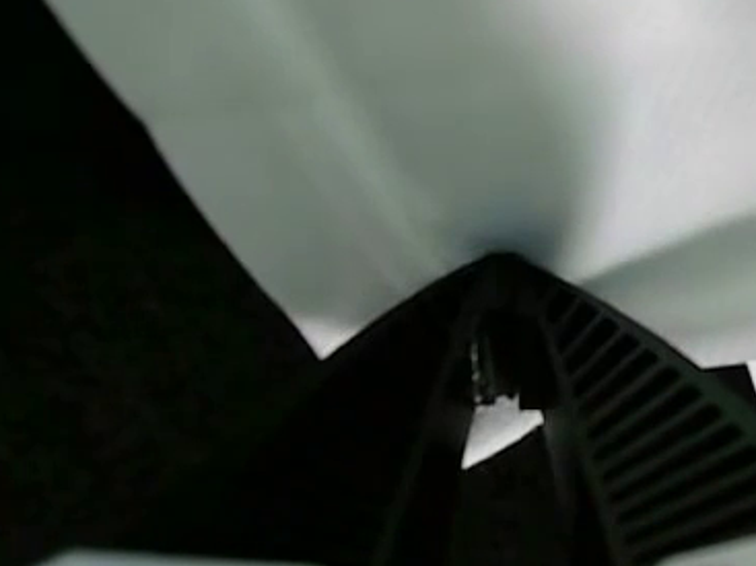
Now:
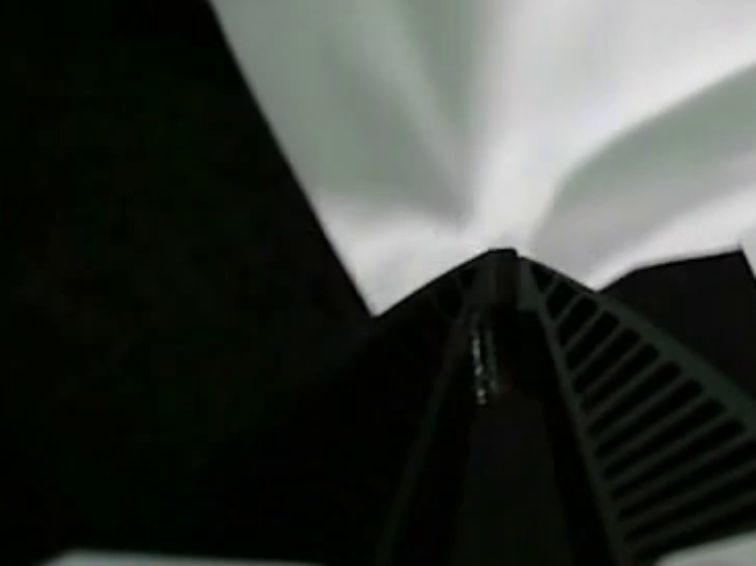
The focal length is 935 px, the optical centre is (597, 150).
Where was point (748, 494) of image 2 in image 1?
on the gripper
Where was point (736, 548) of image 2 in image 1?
on the gripper
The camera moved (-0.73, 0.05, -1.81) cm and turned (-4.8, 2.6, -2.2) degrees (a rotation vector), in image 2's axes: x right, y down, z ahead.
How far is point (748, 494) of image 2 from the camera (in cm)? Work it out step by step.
In image 1: it moves with the camera, so can't triangulate
Depth ~ 8.4 cm
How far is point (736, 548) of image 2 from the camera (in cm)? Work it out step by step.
In image 1: it moves with the camera, so can't triangulate
Depth ~ 7.6 cm
